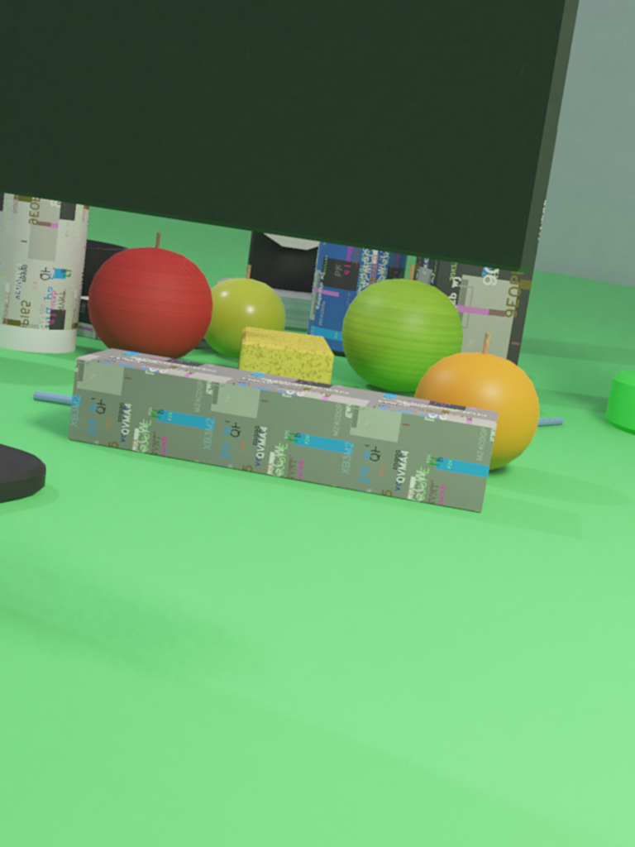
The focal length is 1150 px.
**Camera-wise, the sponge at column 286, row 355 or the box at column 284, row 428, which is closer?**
box

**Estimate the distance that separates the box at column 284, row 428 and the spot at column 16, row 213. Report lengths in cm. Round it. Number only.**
32

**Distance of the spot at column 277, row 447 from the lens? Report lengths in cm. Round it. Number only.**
49

